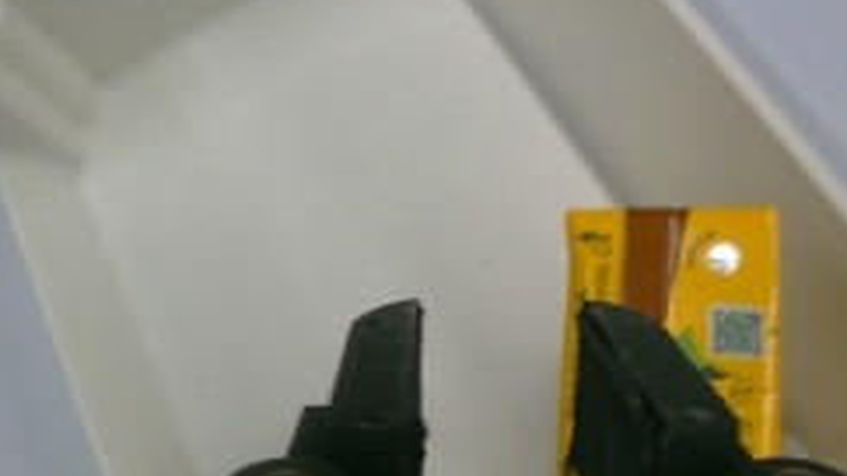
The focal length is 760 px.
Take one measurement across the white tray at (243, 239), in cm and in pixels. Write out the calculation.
Real size ≈ 21.4 cm
Edges: (91, 431), (736, 65)
Apparent size = sqrt((736 - 91)^2 + (431 - 65)^2) = 742 px
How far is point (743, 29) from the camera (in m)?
0.275
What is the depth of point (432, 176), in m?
0.276
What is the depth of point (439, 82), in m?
0.287
